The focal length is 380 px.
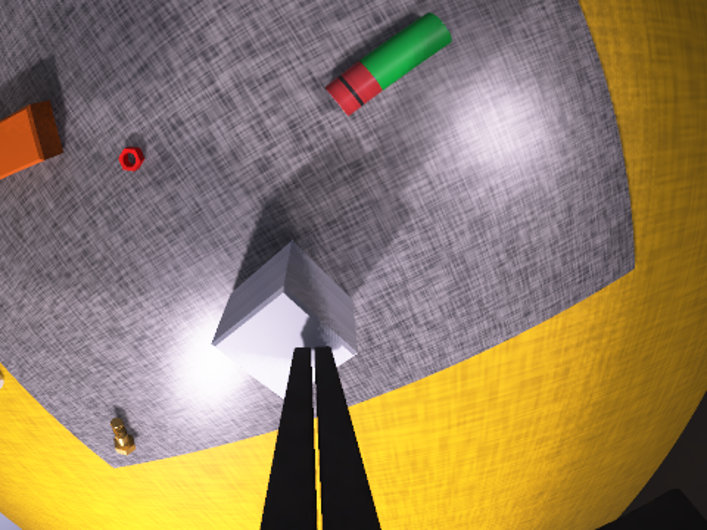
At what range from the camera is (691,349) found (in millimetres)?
236

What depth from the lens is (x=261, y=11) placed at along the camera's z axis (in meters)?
0.12

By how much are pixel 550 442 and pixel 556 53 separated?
0.28 m

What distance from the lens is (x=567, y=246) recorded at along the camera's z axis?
17.5cm

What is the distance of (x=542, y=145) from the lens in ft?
0.49

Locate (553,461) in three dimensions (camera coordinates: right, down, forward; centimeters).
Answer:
(18.9, 17.8, 28.3)

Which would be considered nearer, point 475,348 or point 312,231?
point 312,231

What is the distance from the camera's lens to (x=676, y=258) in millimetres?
189

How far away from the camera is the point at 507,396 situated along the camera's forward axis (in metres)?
0.23

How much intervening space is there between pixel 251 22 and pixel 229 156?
0.183 feet

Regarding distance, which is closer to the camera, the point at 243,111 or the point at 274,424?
the point at 243,111

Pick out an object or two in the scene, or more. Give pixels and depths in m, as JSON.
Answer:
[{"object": "bolt", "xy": [122, 439], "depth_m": 0.212}, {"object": "cube", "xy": [285, 318], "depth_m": 0.133}, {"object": "battery", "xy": [389, 62], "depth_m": 0.119}, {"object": "nut", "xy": [127, 162], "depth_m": 0.138}, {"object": "block", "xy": [9, 146], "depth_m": 0.111}]

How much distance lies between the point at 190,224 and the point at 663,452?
0.57m

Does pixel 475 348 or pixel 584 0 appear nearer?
pixel 584 0

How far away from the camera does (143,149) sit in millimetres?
138

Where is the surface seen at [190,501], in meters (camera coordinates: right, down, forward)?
(-0.147, 0.224, 0.281)

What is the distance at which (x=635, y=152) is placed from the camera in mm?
155

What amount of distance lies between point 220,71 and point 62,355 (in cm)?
20.4
